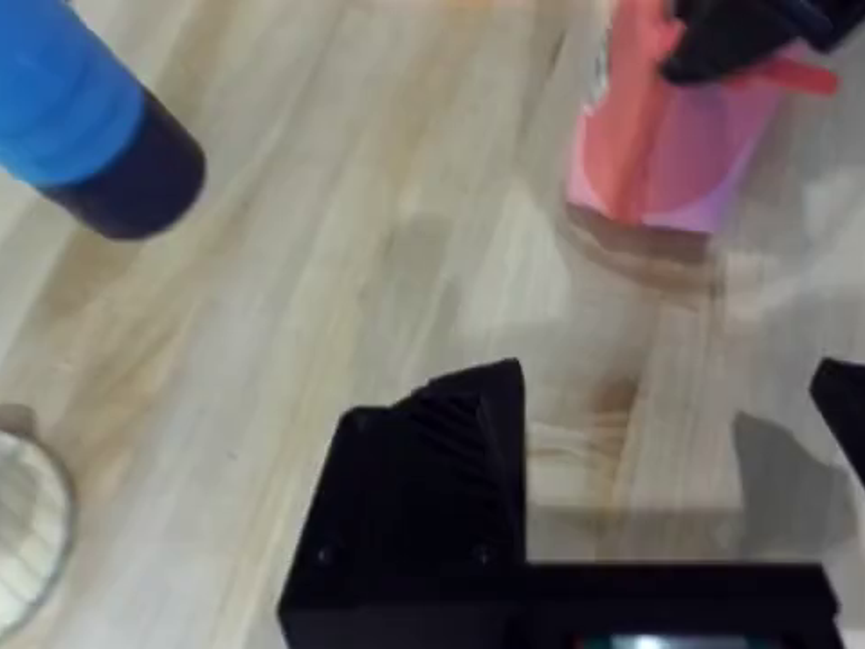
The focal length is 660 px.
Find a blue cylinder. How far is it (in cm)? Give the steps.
Pixel: (54, 114)
Edges: (6, 166), (114, 58)
Size in the image = √((114 - 6)² + (166 - 58)²) = 153 px
Real size ≈ 6.8 cm
Depth = focal length · real size / size in the image = 660 · 6.8 / 153 = 29.3 cm
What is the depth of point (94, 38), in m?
0.296
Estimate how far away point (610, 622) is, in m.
0.097
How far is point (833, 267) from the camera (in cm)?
32.3
